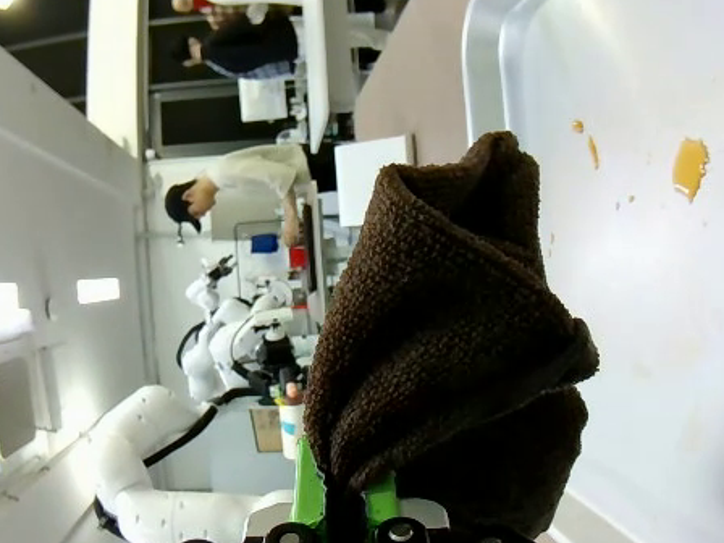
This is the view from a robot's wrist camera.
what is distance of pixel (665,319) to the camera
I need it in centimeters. It's about 25.5cm away.
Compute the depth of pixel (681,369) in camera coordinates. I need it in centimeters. Roughly 24.2cm from the viewpoint.
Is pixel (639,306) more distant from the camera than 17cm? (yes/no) Yes.
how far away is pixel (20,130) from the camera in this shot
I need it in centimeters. 312.8cm from the camera.
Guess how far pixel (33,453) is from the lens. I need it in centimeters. It's roughly 295.7cm from the lens.
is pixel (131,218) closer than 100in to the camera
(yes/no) No.
